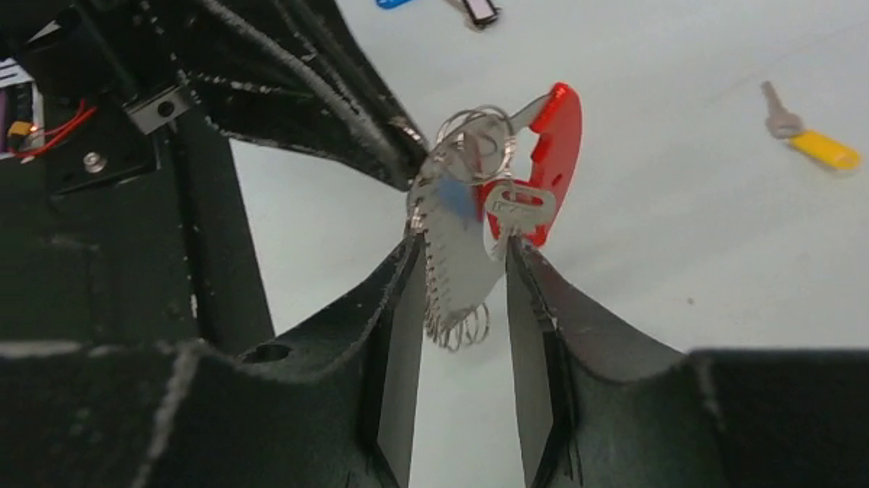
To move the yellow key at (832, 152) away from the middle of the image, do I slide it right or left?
Right
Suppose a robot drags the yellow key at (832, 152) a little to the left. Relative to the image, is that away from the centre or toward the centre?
Toward the centre
